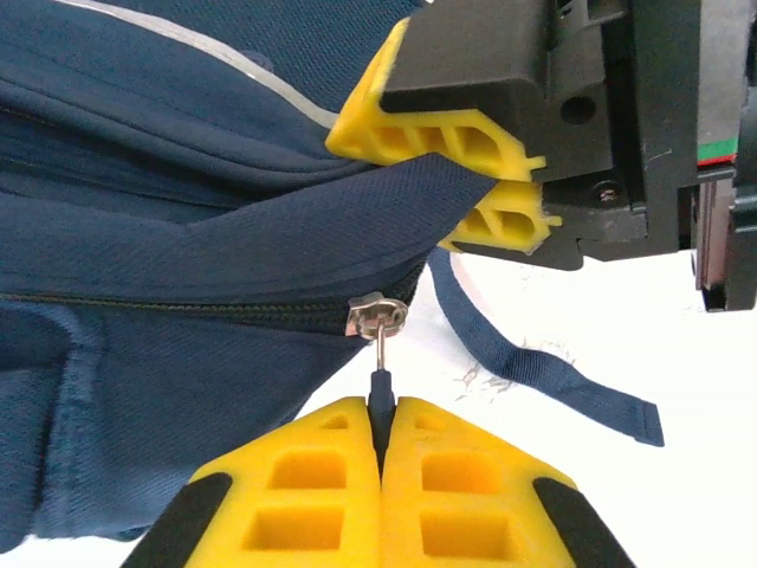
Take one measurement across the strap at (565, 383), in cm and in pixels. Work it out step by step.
Physical size: about 13.7 cm
Edge pixels: (435, 287), (646, 443)
Size in the image = sqrt((646 - 435)^2 + (443 - 287)^2) = 262 px
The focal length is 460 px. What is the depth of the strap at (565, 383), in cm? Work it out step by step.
Distance from the camera = focal length * physical size / size in the image = 460 * 13.7 / 262 = 24.1 cm
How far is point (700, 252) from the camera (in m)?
0.11
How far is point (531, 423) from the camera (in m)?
0.22
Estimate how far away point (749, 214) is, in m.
0.09
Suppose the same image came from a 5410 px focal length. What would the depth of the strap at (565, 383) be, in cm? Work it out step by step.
Distance from the camera = focal length * physical size / size in the image = 5410 * 13.7 / 262 = 282.9 cm
